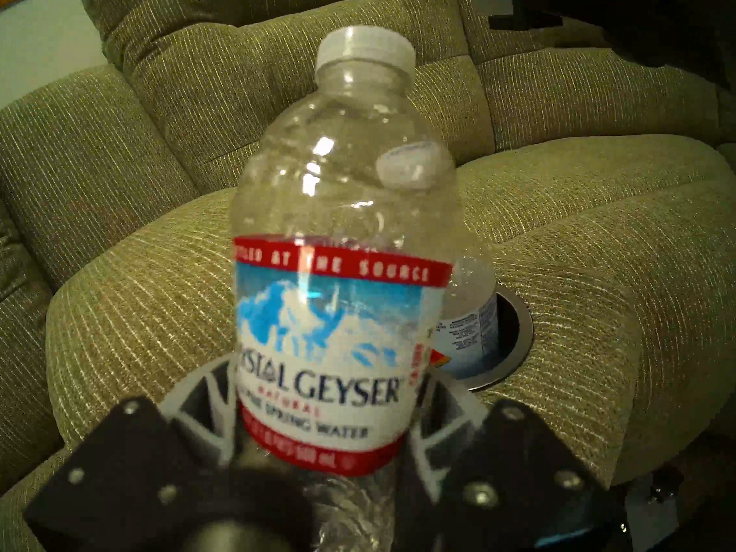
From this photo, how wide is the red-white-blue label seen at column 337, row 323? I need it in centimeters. 4.7 centimeters
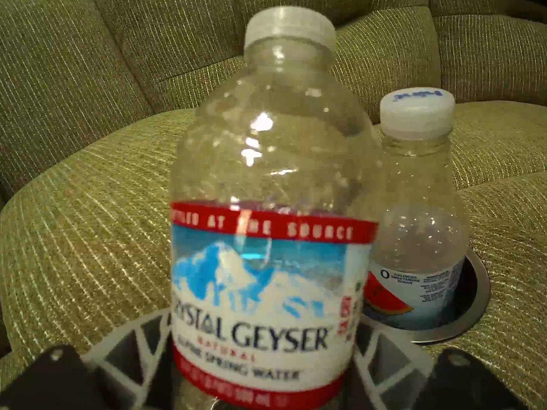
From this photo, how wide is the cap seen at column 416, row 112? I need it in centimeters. 3.3 centimeters
